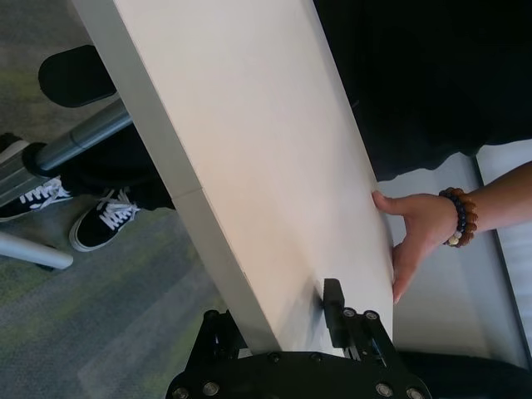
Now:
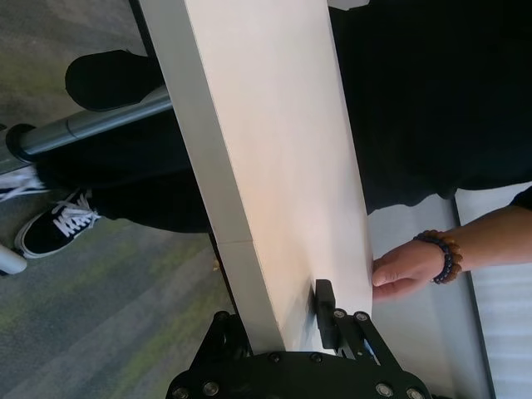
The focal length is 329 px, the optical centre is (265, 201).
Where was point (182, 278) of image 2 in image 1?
hidden
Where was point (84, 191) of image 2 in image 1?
[122, 187]
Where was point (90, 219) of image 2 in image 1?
[130, 212]
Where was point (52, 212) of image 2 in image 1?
[97, 208]
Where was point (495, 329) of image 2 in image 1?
[526, 288]
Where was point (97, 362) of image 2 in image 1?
[150, 341]
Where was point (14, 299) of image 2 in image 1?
[75, 288]
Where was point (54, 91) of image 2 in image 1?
hidden
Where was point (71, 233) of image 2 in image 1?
[116, 226]
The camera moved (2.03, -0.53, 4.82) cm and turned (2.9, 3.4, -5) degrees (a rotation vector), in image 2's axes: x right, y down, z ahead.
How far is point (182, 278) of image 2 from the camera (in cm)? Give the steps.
Match in image 1: hidden, so can't triangulate
Depth ~ 128.9 cm
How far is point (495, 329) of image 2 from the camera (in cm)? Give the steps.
Match in image 1: (526, 288)
Lens distortion: small
Without the rotation = (526, 288) rotated by (-2.9, -3.4, 5) degrees = (491, 323)
Disparity in y = 323 - 329 = -6 px, too small to triangulate
Depth ~ 117.5 cm
